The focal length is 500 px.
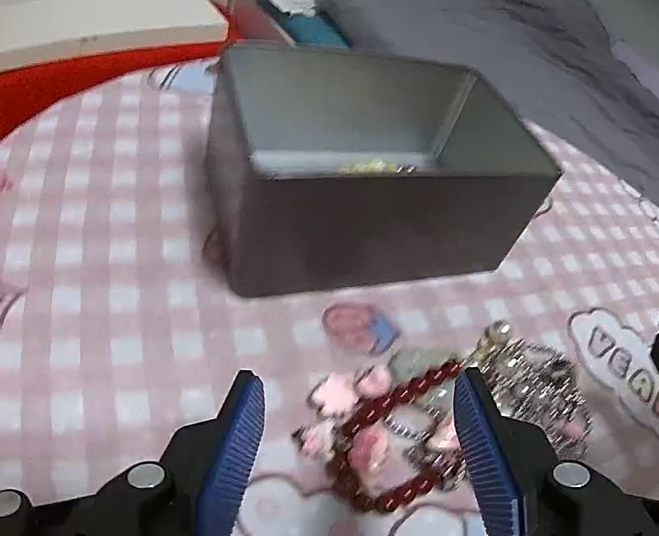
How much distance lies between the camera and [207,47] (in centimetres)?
103.1

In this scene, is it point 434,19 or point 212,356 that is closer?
point 212,356

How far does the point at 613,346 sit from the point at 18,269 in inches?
11.50

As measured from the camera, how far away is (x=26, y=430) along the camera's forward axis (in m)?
0.142

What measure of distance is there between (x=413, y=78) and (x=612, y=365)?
0.185 meters

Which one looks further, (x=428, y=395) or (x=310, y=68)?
(x=310, y=68)

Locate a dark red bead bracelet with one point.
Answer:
(397, 444)

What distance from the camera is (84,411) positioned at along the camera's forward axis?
0.504 feet

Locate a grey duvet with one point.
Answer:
(516, 32)

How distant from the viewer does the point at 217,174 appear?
21.4 centimetres

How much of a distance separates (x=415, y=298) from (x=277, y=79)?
0.123m

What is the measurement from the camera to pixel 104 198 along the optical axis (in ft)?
0.708

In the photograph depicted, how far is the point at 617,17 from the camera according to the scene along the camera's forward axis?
4.576ft

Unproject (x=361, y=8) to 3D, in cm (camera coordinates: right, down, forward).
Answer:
(6.4, -56.1, 97.4)

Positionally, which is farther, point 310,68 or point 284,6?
point 284,6

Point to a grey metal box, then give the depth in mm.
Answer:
(372, 209), 181 mm

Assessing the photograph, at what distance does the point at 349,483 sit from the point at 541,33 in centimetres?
137.2

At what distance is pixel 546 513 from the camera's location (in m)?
0.069

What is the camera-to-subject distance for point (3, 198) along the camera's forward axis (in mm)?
200

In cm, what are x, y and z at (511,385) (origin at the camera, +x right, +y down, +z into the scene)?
(7.9, 5.2, 20.3)

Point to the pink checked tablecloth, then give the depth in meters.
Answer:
(74,259), 0.191 meters
